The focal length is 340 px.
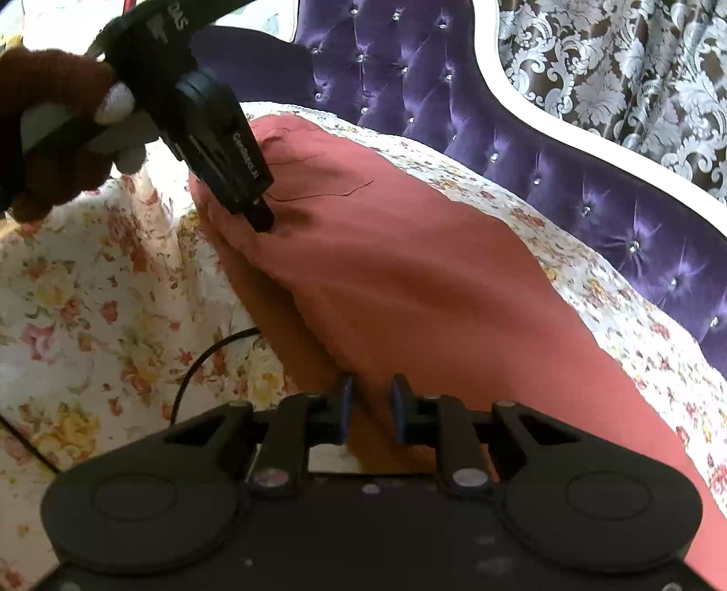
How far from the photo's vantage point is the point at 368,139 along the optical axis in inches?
21.55

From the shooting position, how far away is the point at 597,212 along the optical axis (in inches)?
17.19

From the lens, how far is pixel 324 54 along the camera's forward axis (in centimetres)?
60.9

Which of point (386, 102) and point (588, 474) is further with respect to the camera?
point (386, 102)

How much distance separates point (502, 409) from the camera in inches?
3.28

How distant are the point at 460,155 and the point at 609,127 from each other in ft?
0.975

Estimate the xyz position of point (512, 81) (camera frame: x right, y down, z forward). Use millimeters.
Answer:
(283, -441, 538)

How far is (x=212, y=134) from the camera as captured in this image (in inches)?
5.24

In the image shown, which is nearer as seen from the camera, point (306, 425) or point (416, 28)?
point (306, 425)

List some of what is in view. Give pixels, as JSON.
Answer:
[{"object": "black cable", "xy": [199, 358]}, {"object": "sheet", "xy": [91, 296]}]

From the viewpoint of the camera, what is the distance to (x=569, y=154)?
465mm

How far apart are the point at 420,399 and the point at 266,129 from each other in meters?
0.363

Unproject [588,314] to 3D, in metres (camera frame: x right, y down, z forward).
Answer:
(0.213, 0.015, 0.285)

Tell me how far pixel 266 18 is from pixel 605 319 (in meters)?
0.968

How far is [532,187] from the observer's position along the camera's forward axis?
1.684 feet

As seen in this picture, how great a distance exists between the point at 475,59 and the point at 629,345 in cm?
60.2

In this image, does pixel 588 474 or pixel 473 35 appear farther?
pixel 473 35

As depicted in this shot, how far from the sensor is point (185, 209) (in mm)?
262
